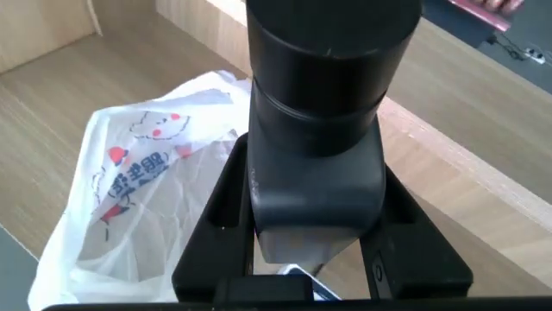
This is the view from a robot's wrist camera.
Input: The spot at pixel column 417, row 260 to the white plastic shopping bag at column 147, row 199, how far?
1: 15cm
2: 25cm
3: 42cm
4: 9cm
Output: 3
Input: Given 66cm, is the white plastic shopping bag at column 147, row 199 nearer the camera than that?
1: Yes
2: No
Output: 1
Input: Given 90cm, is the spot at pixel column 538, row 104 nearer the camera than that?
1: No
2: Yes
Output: 2
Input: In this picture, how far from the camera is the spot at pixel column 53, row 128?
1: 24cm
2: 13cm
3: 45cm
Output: 3
